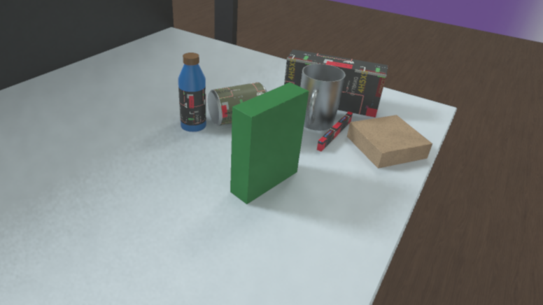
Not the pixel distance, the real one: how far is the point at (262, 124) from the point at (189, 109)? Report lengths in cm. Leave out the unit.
24.3

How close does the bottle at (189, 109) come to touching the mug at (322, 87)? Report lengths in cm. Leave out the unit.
19.0

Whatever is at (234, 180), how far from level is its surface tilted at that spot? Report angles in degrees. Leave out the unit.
90

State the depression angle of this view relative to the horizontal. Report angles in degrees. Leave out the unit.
36

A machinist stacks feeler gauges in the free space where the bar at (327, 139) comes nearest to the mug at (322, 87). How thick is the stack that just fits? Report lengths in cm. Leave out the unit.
1.1

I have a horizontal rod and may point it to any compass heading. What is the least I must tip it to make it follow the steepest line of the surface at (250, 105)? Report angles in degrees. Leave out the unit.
0

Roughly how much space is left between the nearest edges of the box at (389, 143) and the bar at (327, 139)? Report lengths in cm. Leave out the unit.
1.7

